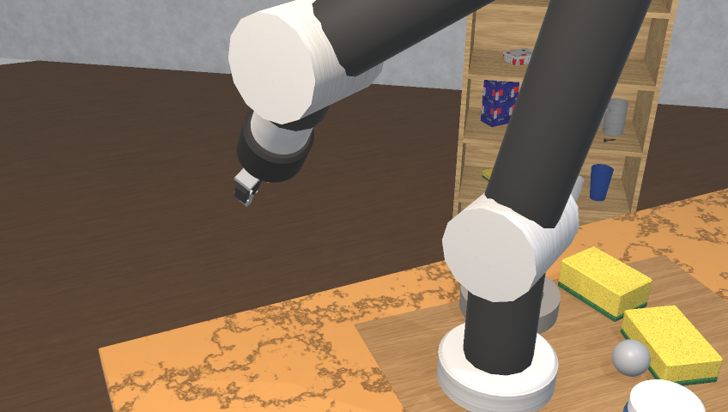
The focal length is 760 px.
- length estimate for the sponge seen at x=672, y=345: 10.0 cm
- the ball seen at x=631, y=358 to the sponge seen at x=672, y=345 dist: 5.2 cm
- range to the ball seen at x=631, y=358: 76.7 cm
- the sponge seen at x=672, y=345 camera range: 78.3 cm
